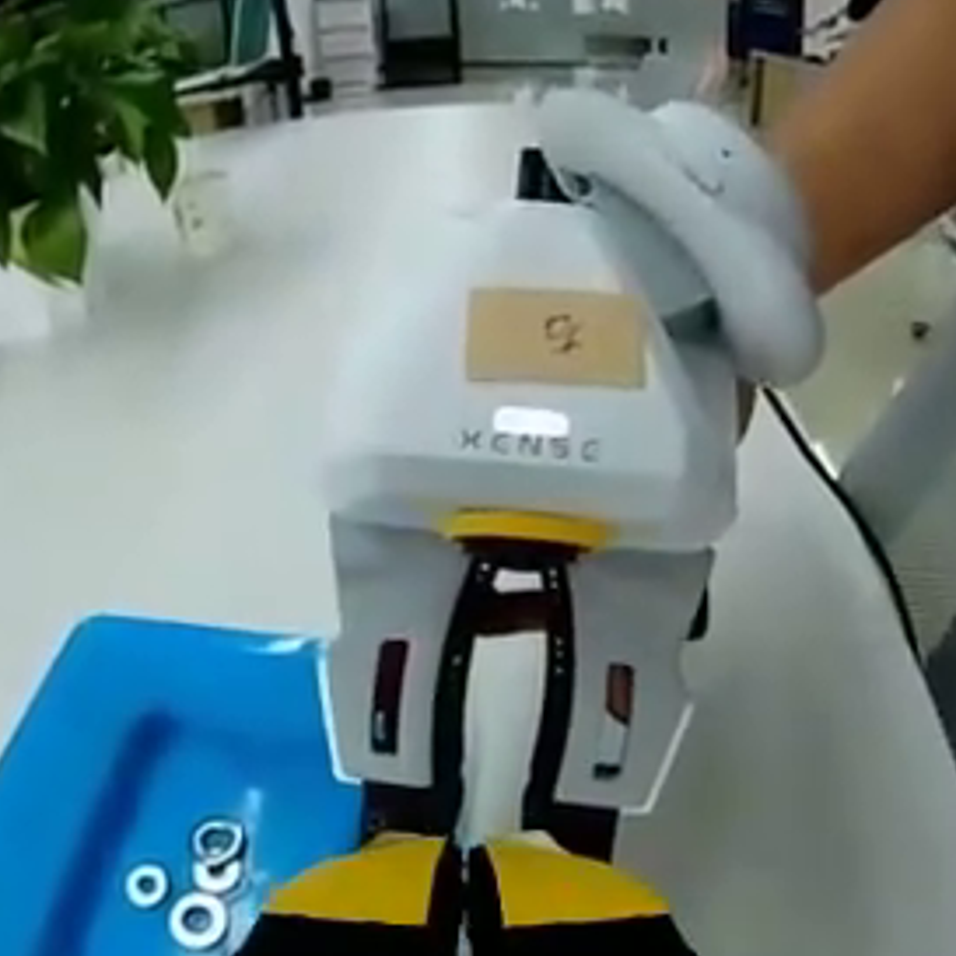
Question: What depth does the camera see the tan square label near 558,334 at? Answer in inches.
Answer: 4.2 in.

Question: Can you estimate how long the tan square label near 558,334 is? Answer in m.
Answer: 0.027 m.

